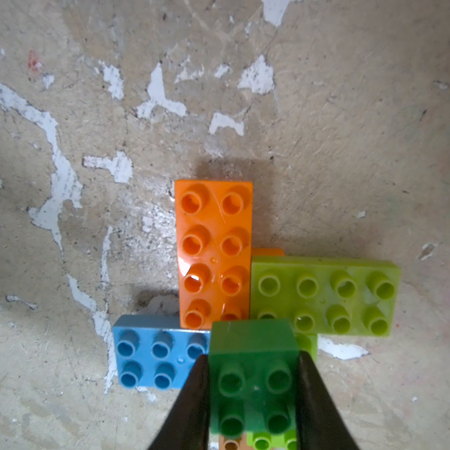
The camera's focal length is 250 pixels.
If the robot picked up the lime green brick at column 322, row 296, it would carry it to the dark green square by moving it to the left in the frame.
If the robot picked up the blue brick at column 154, row 358, it would carry it to the dark green square by moving it to the right in the frame.
The orange brick at column 213, row 249 lies, in relation to the lime green brick at column 322, row 296, on the left side of it in the image.
